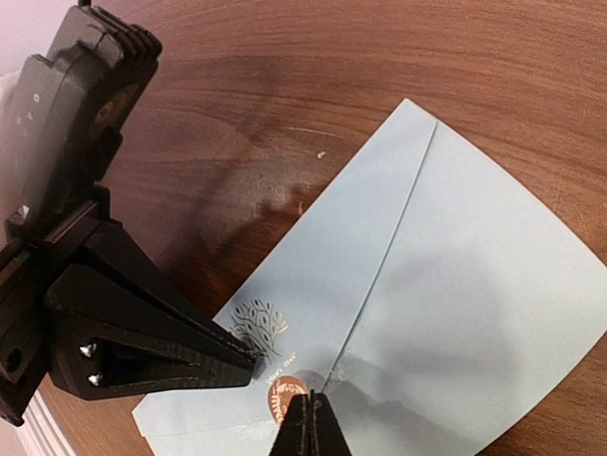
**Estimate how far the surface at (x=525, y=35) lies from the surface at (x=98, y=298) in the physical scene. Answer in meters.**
Around 0.188 meters

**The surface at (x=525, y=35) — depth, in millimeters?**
Around 102 millimeters

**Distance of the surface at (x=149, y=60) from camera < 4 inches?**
Yep

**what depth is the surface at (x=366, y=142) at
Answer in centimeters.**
Around 12.8 centimeters

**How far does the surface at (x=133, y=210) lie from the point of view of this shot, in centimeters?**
Around 19.4 centimeters

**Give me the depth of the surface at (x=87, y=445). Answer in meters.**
Around 0.190 meters

